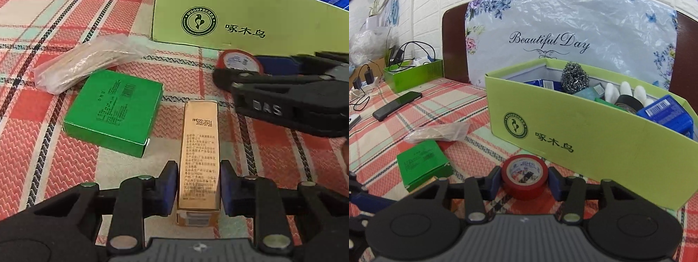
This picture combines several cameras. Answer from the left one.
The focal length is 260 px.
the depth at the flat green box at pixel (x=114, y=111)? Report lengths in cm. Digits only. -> 17.7
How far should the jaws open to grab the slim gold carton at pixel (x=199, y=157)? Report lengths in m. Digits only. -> 0.021
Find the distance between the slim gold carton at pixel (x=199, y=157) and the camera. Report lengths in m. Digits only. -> 0.135
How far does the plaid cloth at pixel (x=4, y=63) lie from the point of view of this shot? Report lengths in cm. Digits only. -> 20.6
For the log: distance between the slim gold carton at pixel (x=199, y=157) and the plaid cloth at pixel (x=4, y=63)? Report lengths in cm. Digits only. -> 22.1
